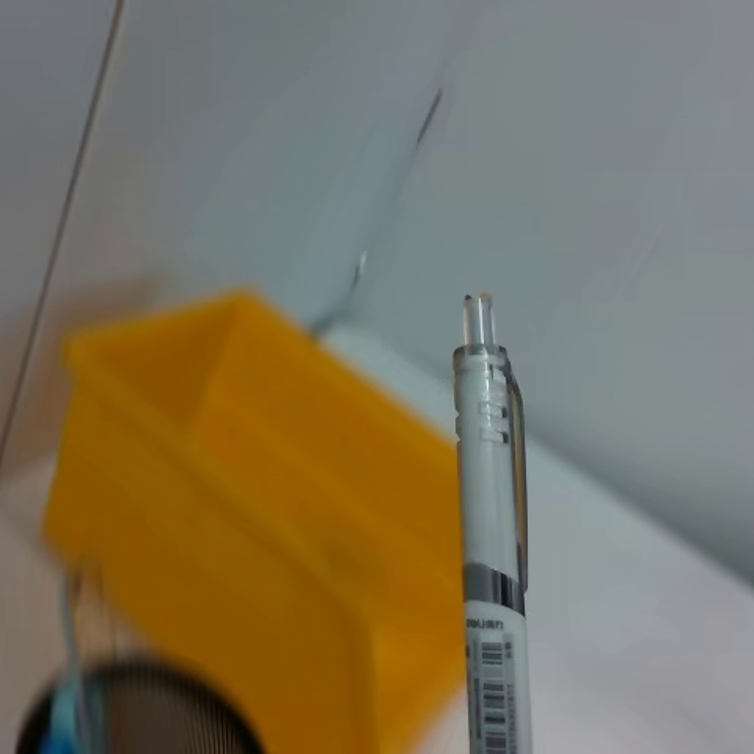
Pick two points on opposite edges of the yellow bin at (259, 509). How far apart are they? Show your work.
Physical size ≈ 16.8 cm
Edge pixels: (151, 641), (378, 393)
Apparent size = sqrt((378 - 151)^2 + (641 - 393)^2) = 336 px
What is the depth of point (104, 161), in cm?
44.8
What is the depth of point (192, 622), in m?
0.439
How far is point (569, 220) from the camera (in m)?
0.733
